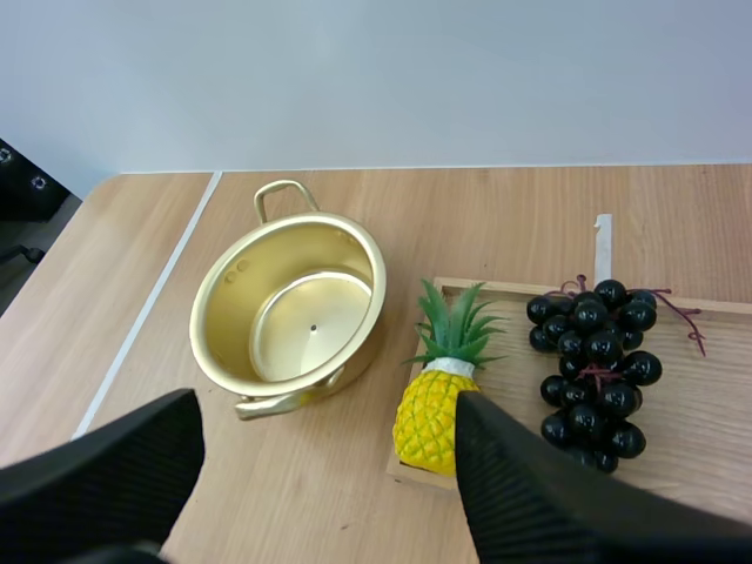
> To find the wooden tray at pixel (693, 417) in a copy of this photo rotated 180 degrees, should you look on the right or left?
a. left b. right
a
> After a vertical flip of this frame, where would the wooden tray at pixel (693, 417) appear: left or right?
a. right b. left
a
